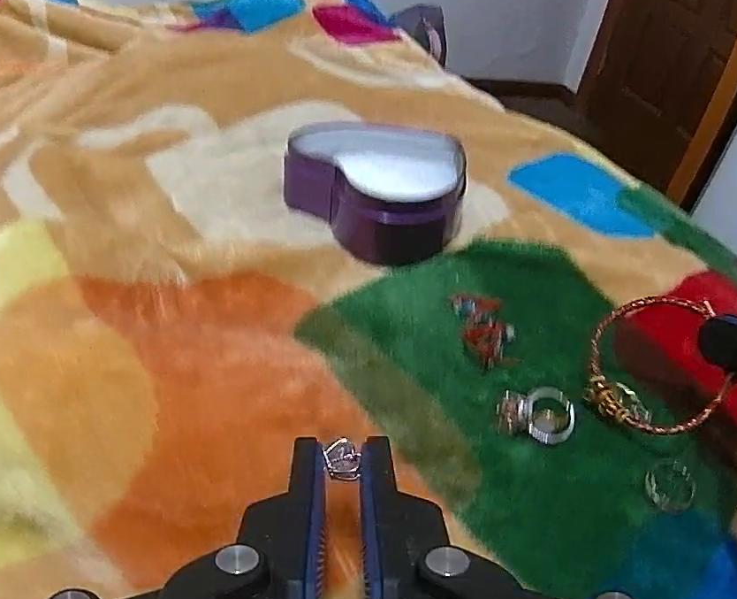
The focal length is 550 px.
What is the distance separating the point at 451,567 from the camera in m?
0.074

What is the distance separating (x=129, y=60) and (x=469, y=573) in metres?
0.403

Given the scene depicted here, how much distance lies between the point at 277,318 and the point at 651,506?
0.163m

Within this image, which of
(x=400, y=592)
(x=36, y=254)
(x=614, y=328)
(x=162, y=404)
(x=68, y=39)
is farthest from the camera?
(x=68, y=39)

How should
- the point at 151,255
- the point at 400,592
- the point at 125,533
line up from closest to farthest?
the point at 400,592 → the point at 125,533 → the point at 151,255

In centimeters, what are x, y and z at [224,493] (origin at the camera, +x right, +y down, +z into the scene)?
(-3.8, 5.2, 13.5)

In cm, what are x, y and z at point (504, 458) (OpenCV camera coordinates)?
(4.8, 5.5, 18.1)

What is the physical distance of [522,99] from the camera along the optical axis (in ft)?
6.945

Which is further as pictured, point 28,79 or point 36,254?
point 28,79

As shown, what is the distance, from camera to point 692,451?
0.194 metres

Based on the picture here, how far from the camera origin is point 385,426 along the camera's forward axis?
0.590 feet

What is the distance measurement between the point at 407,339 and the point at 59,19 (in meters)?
0.558

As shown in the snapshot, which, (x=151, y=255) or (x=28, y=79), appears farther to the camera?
(x=28, y=79)

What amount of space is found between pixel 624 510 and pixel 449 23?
1.901 metres

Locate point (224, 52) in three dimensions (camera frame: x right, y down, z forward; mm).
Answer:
(-108, -189, 375)

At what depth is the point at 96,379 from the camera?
14.3 centimetres

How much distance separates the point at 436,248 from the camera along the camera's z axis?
266mm

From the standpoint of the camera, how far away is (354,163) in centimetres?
27.1

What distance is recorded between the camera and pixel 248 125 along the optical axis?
33.8 cm

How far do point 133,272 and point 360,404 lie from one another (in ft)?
0.347

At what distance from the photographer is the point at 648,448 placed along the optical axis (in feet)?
0.627

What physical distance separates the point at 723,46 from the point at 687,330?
1826 mm

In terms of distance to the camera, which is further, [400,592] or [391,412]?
[391,412]
